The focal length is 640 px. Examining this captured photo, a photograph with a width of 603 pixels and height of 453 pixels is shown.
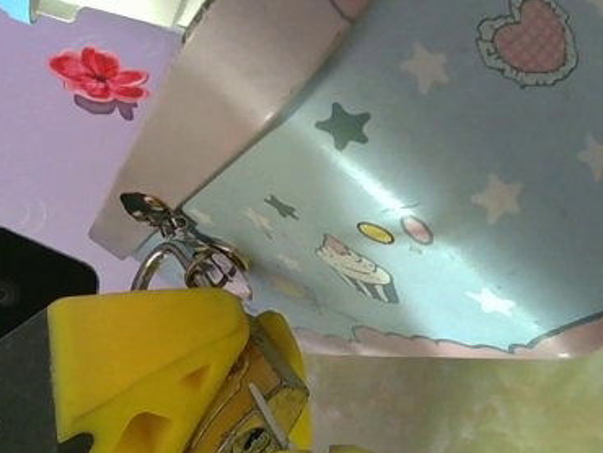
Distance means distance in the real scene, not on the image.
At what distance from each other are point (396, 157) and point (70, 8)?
0.843 feet

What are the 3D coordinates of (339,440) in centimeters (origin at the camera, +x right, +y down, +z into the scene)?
(1.6, 9.1, 26.9)

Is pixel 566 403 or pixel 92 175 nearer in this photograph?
pixel 566 403

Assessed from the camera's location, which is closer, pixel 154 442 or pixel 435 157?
pixel 435 157

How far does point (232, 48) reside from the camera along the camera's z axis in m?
0.08

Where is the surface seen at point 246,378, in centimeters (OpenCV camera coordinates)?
(-1.0, 2.9, 12.0)

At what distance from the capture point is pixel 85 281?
0.21 m

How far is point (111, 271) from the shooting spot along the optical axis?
0.72 m

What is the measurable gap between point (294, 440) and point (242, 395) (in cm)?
1.7

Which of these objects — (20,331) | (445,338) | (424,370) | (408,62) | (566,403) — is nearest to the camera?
(408,62)

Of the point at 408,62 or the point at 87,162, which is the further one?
the point at 87,162

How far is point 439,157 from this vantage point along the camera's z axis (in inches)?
3.28

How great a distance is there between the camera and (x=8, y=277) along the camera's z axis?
191 millimetres

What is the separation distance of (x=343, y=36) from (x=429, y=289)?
1.71 inches

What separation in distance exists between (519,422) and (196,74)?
137mm

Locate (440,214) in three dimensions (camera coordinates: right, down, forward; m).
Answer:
(0.019, -0.002, 0.086)

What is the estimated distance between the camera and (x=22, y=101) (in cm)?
74.0

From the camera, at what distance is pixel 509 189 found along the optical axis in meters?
0.09

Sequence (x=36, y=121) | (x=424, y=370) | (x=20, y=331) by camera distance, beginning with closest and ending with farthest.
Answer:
1. (x=20, y=331)
2. (x=424, y=370)
3. (x=36, y=121)

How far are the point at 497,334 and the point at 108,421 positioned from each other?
0.07m

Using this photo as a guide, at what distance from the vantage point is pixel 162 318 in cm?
12.3

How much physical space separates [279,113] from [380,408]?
7.26 inches

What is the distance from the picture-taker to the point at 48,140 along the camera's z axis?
2.425 ft
